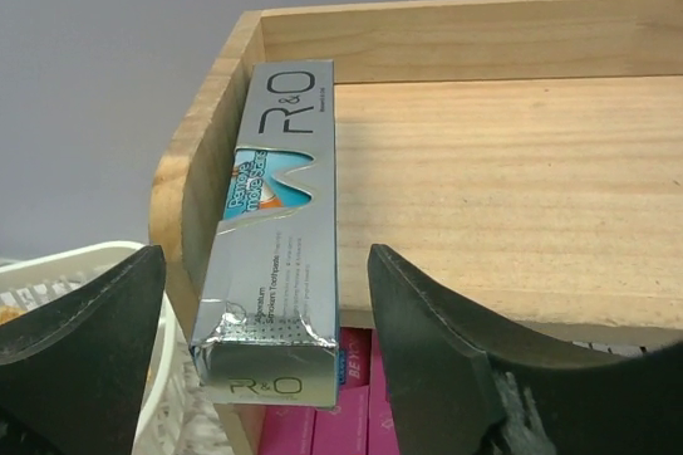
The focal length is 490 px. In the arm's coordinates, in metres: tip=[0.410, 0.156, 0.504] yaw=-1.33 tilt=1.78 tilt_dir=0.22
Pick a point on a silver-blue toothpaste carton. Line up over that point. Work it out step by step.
Silver-blue toothpaste carton: at (265, 334)
Going straight down, the gripper lands at: (273, 302)
Error right in the picture ≈ -0.002 m
Error up in the picture ≈ -0.012 m
Picture right, in the arm's axes = (cos(yaw), sin(yaw)) = (cos(-1.33), sin(-1.33)) = (0.238, -0.971)
Picture up, in the arm's axes = (-sin(yaw), cos(yaw)) = (0.971, 0.238)
Move = error right × picture right + error up × picture up = -0.002 × (0.238, -0.971) + (-0.012) × (0.971, 0.238) = (-0.012, -0.001) m
Target = tip + move = (0.410, 0.156) + (-0.012, -0.001) = (0.398, 0.155) m
Length of the move = √((-0.012)² + (-0.001)²) = 0.012 m
Already lined up (within 0.02 m)? 0.012 < 0.02, so yes
